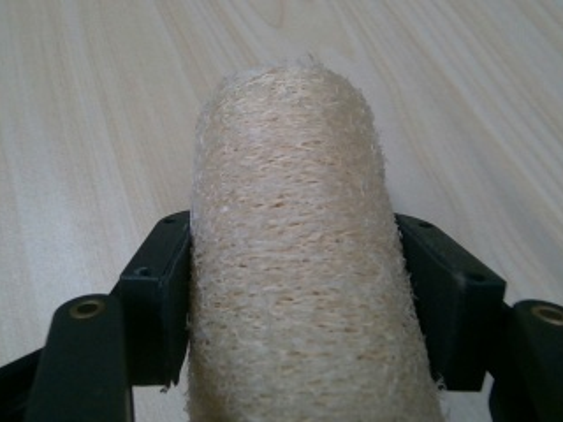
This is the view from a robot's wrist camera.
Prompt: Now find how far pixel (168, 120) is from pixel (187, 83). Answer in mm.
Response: 21

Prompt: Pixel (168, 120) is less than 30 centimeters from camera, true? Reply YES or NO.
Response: YES.

